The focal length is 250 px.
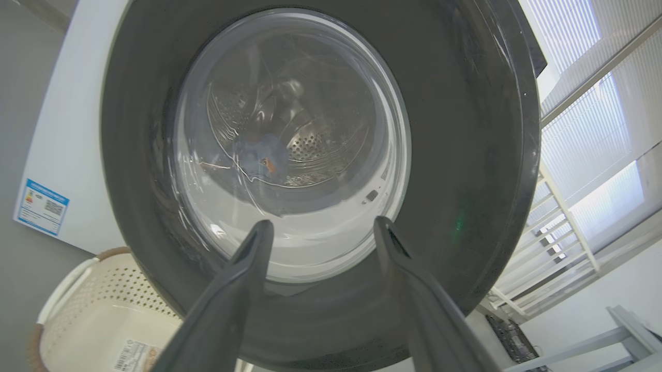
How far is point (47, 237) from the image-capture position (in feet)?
1.397

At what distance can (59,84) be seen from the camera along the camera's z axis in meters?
0.293

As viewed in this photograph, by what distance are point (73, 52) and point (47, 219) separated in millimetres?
300

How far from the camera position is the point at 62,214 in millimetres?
392

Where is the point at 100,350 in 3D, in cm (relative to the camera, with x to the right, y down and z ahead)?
(-36.6, 27.4, 38.2)

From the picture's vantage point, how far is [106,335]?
0.401 m

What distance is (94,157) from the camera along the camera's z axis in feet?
1.135

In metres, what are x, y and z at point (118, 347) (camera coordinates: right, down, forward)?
(-0.351, 0.281, 0.401)

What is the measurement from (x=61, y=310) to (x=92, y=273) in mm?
57

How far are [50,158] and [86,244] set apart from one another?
17.3cm

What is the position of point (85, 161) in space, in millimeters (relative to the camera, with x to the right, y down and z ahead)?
(-349, -25, 348)

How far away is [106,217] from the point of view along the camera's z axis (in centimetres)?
40.4

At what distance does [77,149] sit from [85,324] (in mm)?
290

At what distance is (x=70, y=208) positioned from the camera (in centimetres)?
38.9

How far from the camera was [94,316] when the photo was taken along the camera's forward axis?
40.6cm

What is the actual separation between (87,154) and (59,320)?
23.7 centimetres

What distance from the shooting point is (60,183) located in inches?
14.28
